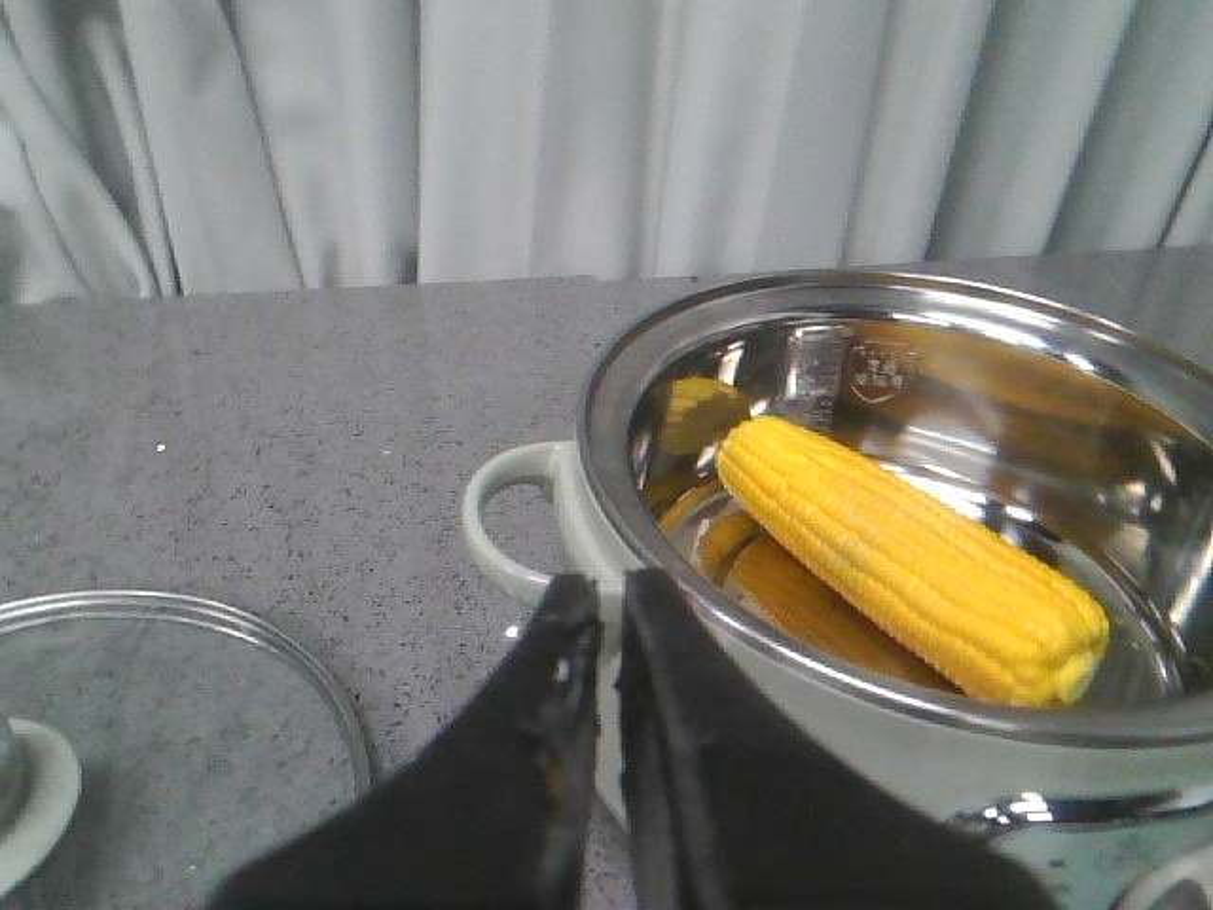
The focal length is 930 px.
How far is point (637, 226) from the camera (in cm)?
68.7
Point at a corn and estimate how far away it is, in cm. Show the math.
Position in the image: (978, 607)
Edge pixels: (720, 451), (1089, 680)
Size in pixels = √((1089 - 720)² + (680 - 451)²) = 434 px
Physical size ≈ 15.5 cm
Distance from the camera = focal length · physical size / size in pixels = 930 · 15.5 / 434 = 33.2 cm
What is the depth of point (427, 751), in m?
0.073
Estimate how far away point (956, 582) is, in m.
0.315
